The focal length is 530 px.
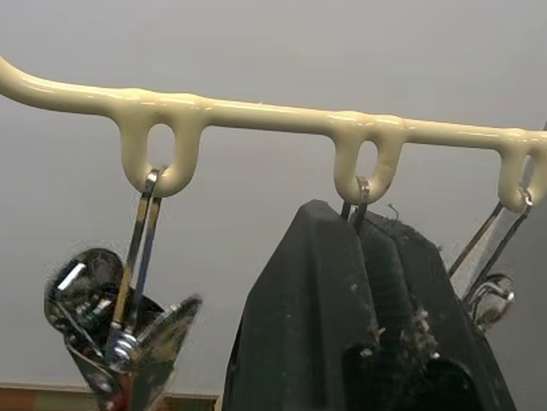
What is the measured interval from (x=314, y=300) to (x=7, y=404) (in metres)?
0.908

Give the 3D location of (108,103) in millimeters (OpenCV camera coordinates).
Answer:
(-31, -19, 100)

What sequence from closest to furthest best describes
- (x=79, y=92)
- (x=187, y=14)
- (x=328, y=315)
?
(x=328, y=315)
(x=79, y=92)
(x=187, y=14)

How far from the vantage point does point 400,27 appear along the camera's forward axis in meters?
0.633

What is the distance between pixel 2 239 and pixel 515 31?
2.334 feet

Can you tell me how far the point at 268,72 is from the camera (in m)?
0.636

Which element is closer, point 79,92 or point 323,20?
point 79,92

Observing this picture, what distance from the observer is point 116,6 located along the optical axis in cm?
57.0

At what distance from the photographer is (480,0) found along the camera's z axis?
63.4 centimetres

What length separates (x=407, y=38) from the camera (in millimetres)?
641

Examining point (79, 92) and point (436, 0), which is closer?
point (79, 92)

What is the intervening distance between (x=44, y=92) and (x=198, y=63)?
54.5 centimetres

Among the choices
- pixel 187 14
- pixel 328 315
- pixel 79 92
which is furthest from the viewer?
pixel 187 14

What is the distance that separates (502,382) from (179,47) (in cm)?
59.3

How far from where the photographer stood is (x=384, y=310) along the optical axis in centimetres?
7.2

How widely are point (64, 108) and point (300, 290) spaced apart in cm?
5.7

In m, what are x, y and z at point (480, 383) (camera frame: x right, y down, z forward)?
(0.025, 0.021, 0.062)

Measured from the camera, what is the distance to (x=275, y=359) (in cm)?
6.3

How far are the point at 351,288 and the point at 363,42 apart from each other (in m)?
0.609

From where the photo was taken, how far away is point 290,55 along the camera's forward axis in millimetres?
630

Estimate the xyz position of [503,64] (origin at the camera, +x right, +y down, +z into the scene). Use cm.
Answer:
(30.6, -18.7, 67.9)

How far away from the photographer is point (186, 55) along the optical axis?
2.002 feet

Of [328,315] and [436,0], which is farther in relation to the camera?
[436,0]
